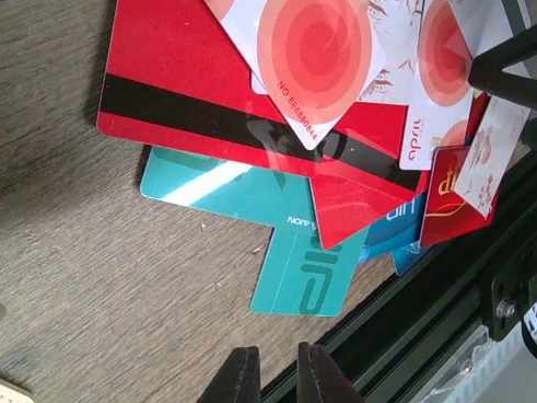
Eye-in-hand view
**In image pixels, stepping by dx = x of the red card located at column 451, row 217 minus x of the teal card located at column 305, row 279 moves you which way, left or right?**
right

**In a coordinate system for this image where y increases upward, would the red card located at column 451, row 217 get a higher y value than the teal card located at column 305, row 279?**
yes

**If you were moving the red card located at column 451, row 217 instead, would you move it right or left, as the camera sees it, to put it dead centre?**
left

